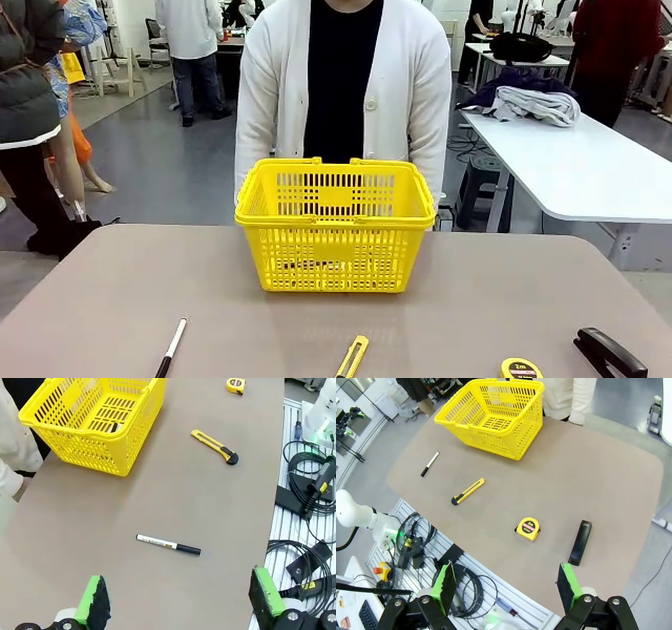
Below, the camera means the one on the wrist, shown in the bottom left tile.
Which is nearer to us in this shot, the table near x=85, y=539 or the basket near x=102, y=402?

the table

At what distance from the camera does the spot at x=113, y=599 appear?

0.488 m

Along the viewing direction, how far away is the marker near x=167, y=545?

0.532 m

what is distance of the spot at x=307, y=469 to the camera

0.791 m

Give me the depth of the spot at x=308, y=405.

0.922 m

What is the distance between the camera and the spot at x=266, y=513?

0.566 m

Looking at this photo, what's the depth of the spot at x=293, y=623?

0.086 m

Of the spot at x=270, y=565 and the spot at x=238, y=574, which sits deeper in the scene?

the spot at x=270, y=565

